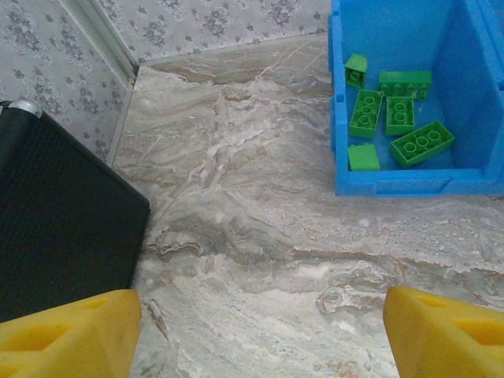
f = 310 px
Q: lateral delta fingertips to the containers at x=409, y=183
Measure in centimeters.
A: 15.5 centimeters to the right
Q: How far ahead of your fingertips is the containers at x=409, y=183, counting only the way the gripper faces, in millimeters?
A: 222 millimeters
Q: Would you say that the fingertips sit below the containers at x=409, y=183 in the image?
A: yes
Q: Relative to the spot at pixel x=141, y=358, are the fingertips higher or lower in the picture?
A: higher
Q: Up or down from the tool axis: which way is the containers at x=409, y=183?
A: down
